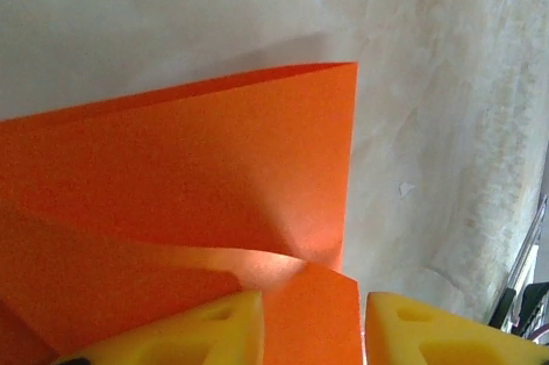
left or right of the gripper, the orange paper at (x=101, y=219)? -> left
